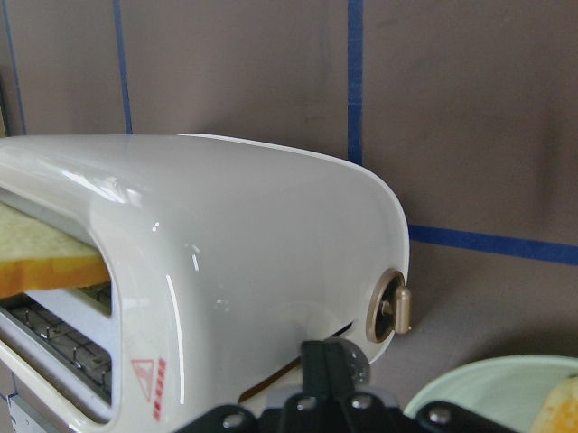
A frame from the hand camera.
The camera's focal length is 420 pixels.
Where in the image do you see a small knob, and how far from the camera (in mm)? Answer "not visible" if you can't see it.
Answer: <390, 308>, 214 millimeters
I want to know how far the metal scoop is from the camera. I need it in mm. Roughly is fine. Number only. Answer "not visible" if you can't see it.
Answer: not visible
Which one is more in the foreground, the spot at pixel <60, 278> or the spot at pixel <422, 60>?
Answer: spot at pixel <60, 278>
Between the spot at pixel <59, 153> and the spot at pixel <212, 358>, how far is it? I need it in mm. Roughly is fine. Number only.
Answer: 115
